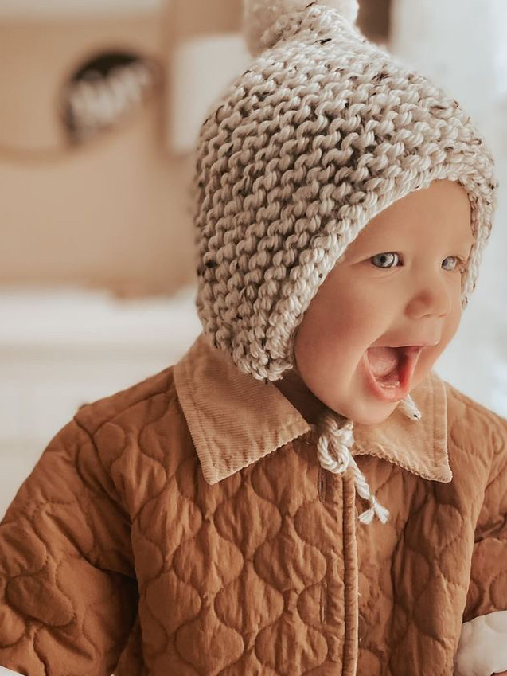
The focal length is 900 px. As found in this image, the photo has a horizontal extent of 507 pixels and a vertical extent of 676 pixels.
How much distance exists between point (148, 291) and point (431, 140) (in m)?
1.76

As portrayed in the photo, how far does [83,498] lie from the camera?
65 cm

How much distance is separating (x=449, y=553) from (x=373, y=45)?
345mm

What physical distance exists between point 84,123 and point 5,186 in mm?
263

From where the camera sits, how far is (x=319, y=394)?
1.88 feet

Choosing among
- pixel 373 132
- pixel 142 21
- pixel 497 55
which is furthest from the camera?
pixel 142 21

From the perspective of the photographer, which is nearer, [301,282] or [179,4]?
[301,282]

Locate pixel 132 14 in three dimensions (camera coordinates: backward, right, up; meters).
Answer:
(-2.28, -0.30, 0.79)

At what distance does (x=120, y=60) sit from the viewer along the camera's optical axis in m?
2.29

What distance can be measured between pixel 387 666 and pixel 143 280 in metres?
1.81

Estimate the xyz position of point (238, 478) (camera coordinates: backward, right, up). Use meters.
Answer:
(-0.62, -0.01, -0.10)

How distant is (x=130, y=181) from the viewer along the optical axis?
2.34 meters

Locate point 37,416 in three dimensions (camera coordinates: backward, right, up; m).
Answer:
(-1.83, -0.44, -0.16)

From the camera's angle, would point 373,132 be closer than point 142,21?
Yes

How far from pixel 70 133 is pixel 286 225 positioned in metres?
1.90

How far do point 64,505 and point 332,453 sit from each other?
0.20m

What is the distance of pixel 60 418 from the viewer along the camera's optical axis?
1825 mm

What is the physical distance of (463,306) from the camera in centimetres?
59

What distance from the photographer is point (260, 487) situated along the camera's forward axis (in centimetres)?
61

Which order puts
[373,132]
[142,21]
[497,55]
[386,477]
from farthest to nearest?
[142,21]
[497,55]
[386,477]
[373,132]

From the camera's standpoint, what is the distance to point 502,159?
1.48 metres

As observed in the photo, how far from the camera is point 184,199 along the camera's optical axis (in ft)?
7.49
